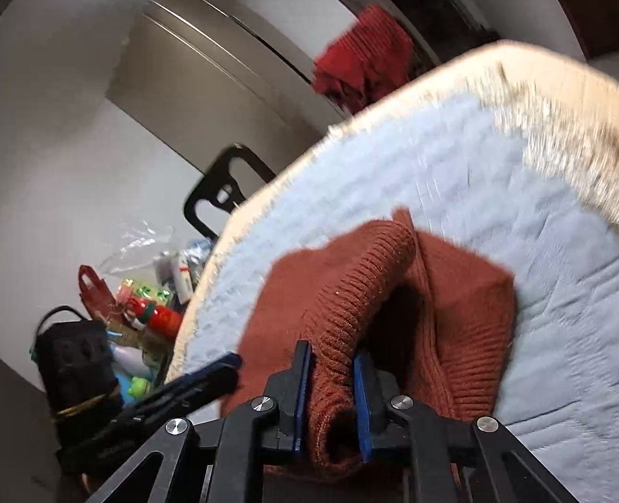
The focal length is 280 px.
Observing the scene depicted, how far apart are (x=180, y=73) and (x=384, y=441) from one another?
1421 millimetres

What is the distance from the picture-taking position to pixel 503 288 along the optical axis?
0.12m

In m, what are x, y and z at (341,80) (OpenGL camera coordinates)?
(0.114, 0.688, -0.967)

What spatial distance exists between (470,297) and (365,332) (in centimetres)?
5.8

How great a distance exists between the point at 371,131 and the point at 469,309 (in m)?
0.40

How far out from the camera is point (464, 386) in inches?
3.78

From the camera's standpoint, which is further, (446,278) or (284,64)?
(284,64)

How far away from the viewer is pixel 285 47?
4.474ft

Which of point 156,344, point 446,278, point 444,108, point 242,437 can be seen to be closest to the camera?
point 242,437

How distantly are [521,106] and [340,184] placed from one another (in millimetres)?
263

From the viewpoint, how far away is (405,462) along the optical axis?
5.6cm

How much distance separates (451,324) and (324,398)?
0.244ft

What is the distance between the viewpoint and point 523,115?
186 millimetres

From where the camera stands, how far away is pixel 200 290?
2.145ft

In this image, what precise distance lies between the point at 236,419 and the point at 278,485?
15.0 centimetres

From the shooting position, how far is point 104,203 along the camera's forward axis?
984 millimetres

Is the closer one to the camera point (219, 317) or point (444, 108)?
point (444, 108)

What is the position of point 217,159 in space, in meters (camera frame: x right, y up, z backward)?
(-0.334, 0.337, -0.944)

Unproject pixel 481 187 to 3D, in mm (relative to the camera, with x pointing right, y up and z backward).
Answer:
(133, 53, -187)

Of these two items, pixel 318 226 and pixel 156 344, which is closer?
pixel 318 226

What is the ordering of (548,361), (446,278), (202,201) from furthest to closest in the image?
1. (202,201)
2. (446,278)
3. (548,361)

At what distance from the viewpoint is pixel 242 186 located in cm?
106.3

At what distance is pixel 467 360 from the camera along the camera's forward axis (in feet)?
0.34
